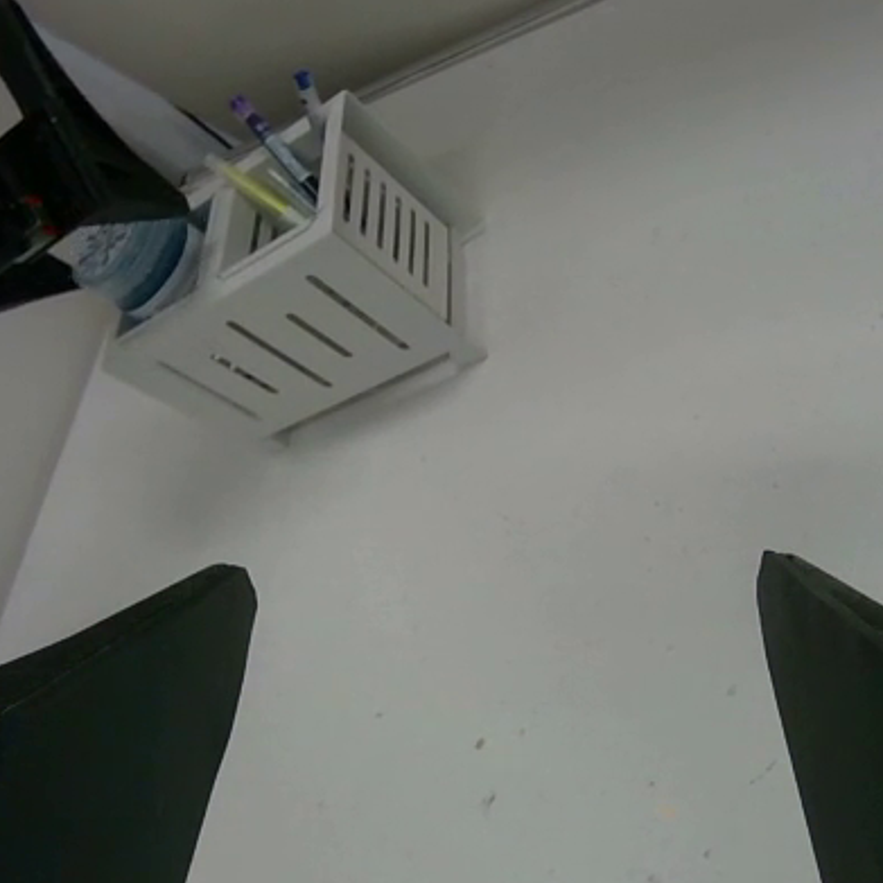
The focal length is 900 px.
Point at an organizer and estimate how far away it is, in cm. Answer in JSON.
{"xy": [296, 321], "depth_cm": 47.4}
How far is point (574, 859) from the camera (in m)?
0.373
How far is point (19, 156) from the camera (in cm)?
39.5
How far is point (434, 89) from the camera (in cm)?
68.3
